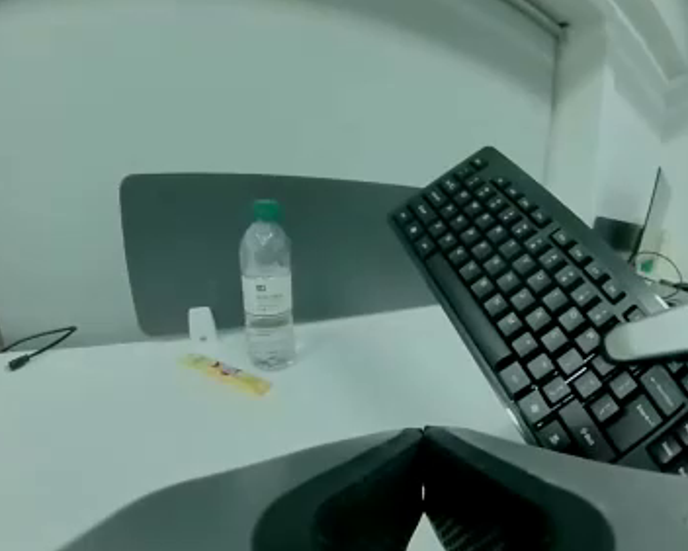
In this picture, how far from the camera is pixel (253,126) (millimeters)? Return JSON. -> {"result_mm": 644}
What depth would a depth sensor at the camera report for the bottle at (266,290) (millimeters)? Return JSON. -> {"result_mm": 371}
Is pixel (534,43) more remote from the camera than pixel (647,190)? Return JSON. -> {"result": false}
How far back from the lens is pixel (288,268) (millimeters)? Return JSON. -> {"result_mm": 386}
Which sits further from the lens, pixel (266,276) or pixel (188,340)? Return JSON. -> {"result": "pixel (188,340)"}
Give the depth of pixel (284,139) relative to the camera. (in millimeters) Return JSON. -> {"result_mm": 673}
